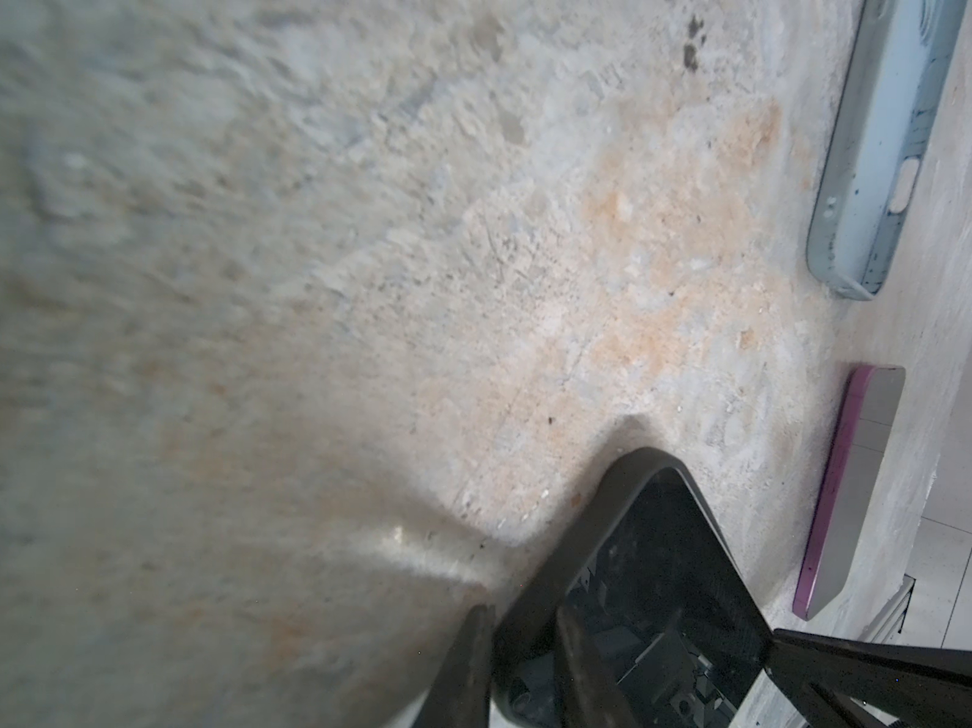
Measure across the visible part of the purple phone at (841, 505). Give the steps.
Actual size ≈ 14.6 cm
Edges: (809, 619), (881, 366)
Size in the image = √((881 − 809)² + (619 − 366)²) = 263 px
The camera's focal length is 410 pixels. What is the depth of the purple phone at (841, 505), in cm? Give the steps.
Distance = focal length × actual size ÷ size in the image = 410 × 14.6 ÷ 263 = 22.8 cm
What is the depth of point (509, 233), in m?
0.08
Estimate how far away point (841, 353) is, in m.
0.21
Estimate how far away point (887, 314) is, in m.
0.25
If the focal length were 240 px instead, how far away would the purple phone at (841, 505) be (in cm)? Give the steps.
Distance = focal length × actual size ÷ size in the image = 240 × 14.6 ÷ 263 = 13.3 cm
